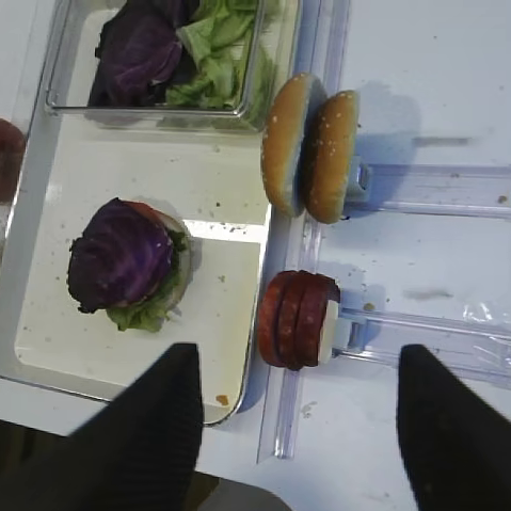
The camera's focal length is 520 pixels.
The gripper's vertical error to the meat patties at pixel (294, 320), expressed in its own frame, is 3.7 in down.
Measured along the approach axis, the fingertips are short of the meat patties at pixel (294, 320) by 7.4 in.
